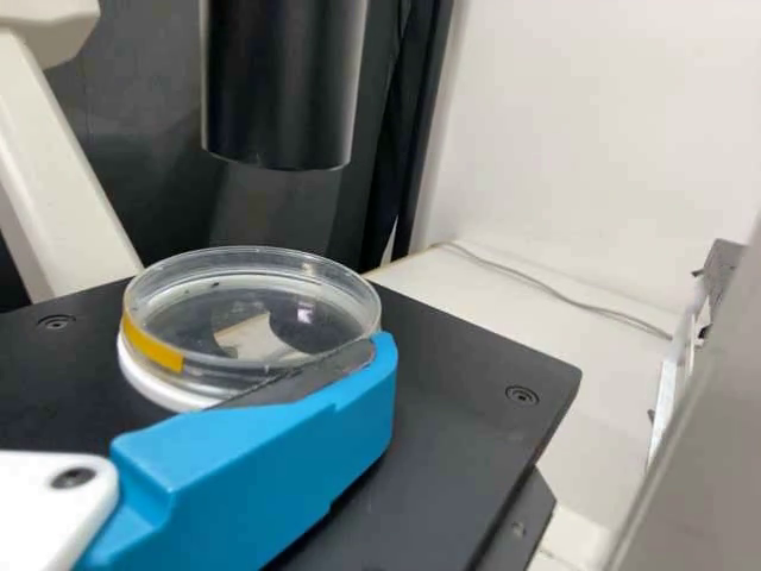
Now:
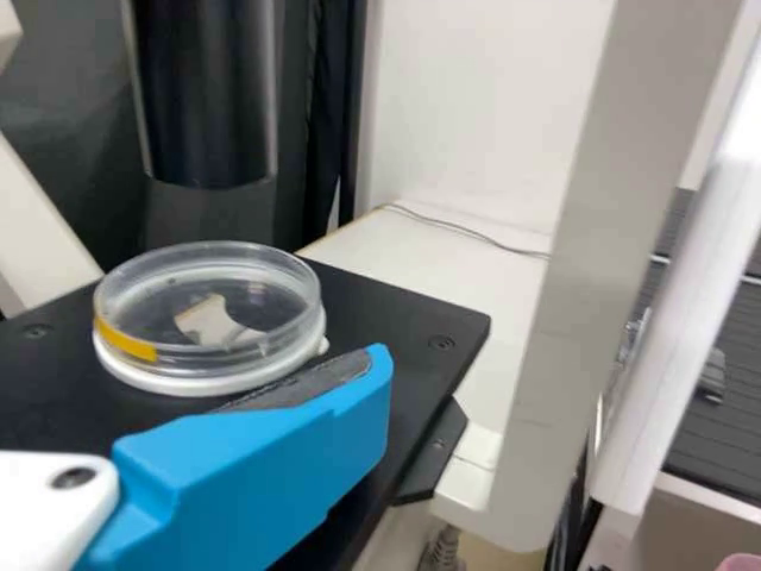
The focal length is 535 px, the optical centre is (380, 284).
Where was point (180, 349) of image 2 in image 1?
[211, 361]
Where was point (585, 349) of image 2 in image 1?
out of view
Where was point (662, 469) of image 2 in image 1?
out of view
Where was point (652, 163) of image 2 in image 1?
out of view
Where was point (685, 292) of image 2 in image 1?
out of view
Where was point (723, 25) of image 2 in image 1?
out of view
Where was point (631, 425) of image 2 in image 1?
out of view
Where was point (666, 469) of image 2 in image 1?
out of view
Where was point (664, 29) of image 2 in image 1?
out of view
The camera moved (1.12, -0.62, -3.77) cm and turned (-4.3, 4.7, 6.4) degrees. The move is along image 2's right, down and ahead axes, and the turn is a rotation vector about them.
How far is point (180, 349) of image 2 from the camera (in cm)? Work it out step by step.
In image 1: (211, 361)
Lens distortion: small
With the camera's turn undone = (211, 361) rotated by (4.3, -4.7, -6.4) degrees = (171, 343)
Parallax in x = 171 - 180 = -9 px, too small to triangulate
Depth by eye ~ 19.7 cm
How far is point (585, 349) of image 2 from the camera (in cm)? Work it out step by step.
In image 1: out of view, so can't triangulate
Depth by eye ~ 14.4 cm
